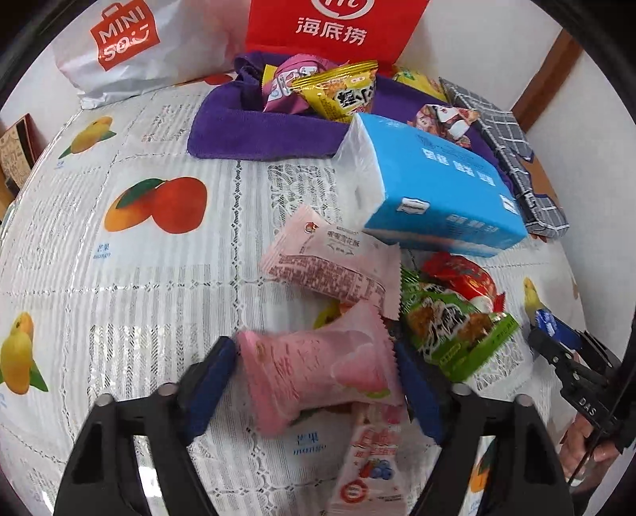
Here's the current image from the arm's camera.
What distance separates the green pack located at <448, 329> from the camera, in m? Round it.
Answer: 0.10 m
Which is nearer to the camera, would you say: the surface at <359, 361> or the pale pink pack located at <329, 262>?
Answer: the surface at <359, 361>
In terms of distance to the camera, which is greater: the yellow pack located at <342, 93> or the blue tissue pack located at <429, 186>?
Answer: the yellow pack
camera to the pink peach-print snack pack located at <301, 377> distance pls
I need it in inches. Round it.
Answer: 4 in
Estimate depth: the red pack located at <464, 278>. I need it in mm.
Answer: 139 mm
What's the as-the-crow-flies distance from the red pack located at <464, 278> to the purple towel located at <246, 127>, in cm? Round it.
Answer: 19 cm
